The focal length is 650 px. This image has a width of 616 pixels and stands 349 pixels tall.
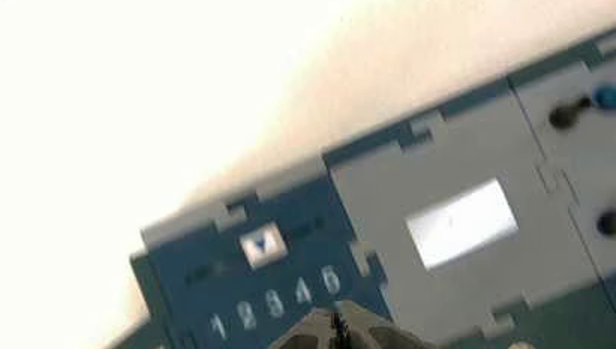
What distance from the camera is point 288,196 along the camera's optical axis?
331 millimetres

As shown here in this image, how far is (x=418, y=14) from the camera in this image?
0.423 m

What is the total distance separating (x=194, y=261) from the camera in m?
0.329

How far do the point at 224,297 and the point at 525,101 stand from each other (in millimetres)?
181

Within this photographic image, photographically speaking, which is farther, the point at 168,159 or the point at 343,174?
the point at 168,159

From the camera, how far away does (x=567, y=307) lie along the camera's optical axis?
0.318 metres

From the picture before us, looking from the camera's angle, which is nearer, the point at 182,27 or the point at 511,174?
the point at 511,174

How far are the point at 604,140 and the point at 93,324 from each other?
31.5cm

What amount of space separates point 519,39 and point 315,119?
13.7 centimetres

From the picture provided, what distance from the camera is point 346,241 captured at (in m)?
0.327

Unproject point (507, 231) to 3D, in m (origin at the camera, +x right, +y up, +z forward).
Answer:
(0.099, -0.029, 0.324)

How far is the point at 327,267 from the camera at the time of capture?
0.326 metres

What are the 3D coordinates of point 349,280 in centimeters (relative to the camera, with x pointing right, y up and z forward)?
(2.1, -5.4, 32.4)

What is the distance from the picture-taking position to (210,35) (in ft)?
1.396

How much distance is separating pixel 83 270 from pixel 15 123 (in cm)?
10.7

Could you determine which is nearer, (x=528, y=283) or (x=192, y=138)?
(x=528, y=283)

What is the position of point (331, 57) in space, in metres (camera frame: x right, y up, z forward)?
(0.015, 0.074, 0.421)

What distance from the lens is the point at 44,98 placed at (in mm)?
424

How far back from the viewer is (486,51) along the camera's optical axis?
415 millimetres

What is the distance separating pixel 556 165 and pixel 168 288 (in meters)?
0.205

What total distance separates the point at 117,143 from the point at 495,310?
0.253 m
